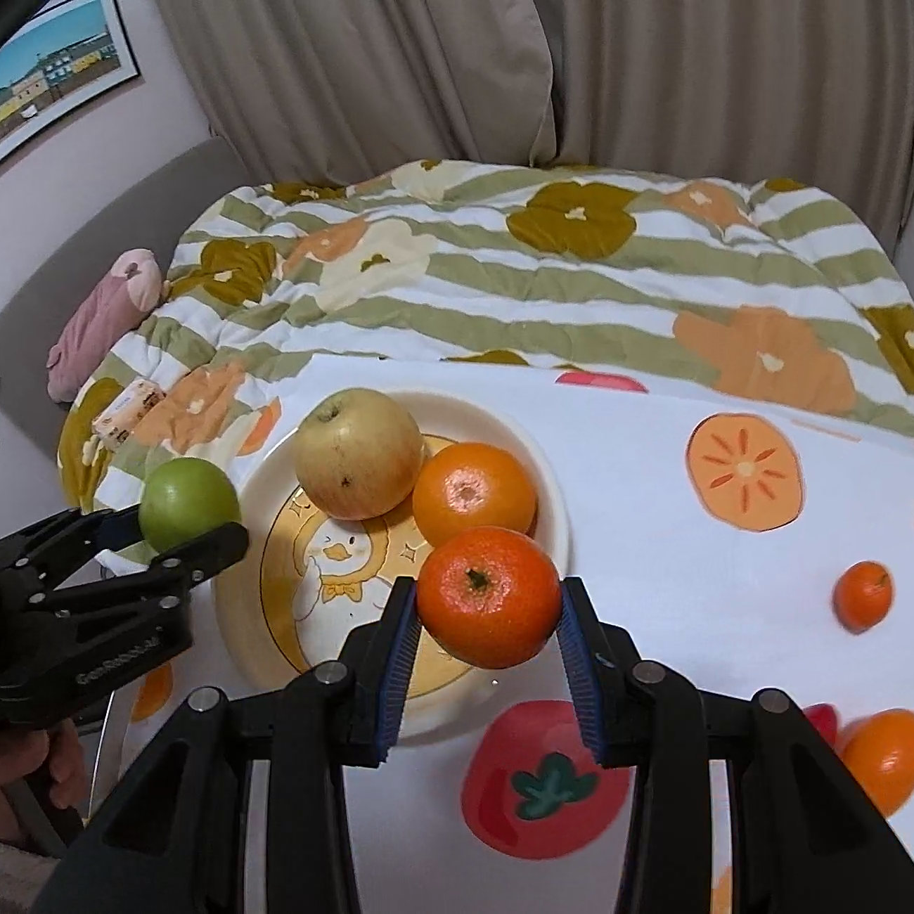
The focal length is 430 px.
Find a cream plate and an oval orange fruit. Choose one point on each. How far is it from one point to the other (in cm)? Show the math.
Cream plate: pixel (313, 576), depth ≈ 23.0 cm
Oval orange fruit: pixel (488, 588), depth ≈ 10.1 cm
Difference in the image plane ≈ 10.3 cm
Depth difference = 23.0 − 10.1 = 12.9 cm
Distance = √(difference in the image plane² + depth difference²) = √(10.3² + 12.9²) = 16.5 cm
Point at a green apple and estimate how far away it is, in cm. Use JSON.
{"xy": [188, 499], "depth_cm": 15.9}
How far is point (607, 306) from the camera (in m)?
0.576
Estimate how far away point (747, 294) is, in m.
0.534
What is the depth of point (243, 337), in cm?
72.1
